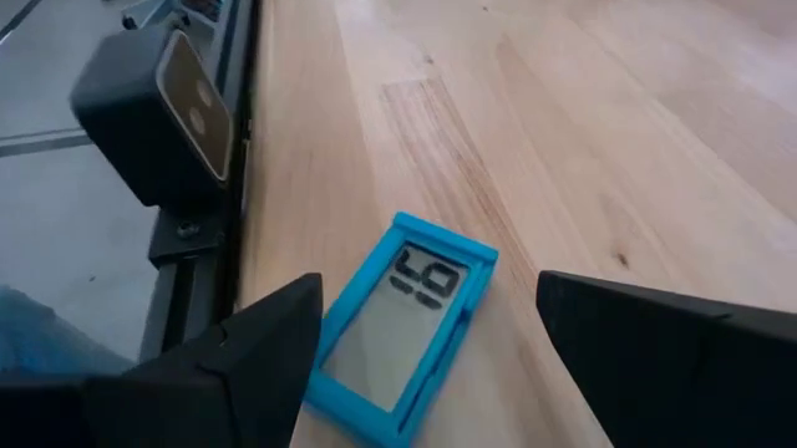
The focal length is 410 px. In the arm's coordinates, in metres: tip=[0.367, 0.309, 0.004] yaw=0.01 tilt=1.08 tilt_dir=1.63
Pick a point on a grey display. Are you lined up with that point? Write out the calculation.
Grey display: pixel (401, 330)
Going straight down, the gripper lands at: (436, 304)
Offset right in the image ≈ -0.010 m
Offset up in the image ≈ -0.007 m
Image right, in the arm's axes = (cos(yaw), sin(yaw)) = (cos(0.01), sin(0.01)) = (1.000, 0.010)
Image up, in the arm's axes = (-sin(yaw), cos(yaw)) = (-0.010, 1.000)
Move = offset right × image right + offset up × image up = -0.010 × (1.000, 0.010) + (-0.007) × (-0.010, 1.000) = (-0.010, -0.007) m
Target = tip + move = (0.367, 0.309) + (-0.010, -0.007) = (0.357, 0.302) m
Length of the move = √((-0.010)² + (-0.007)²) = 0.012 m
Lined up (within 0.02 m)? 0.012 < 0.02, so yes
